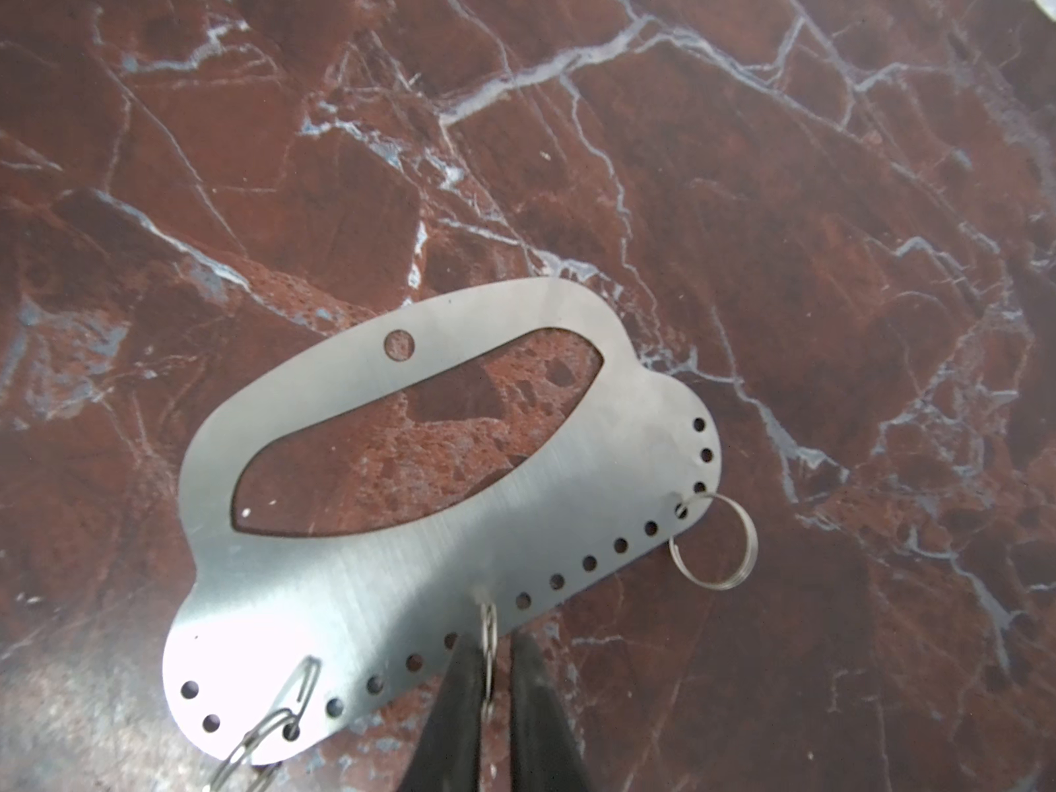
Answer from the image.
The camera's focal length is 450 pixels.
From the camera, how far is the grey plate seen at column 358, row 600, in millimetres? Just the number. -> 111
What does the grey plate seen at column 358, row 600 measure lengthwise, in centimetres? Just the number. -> 13.4
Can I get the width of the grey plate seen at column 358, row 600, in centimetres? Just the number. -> 8.0
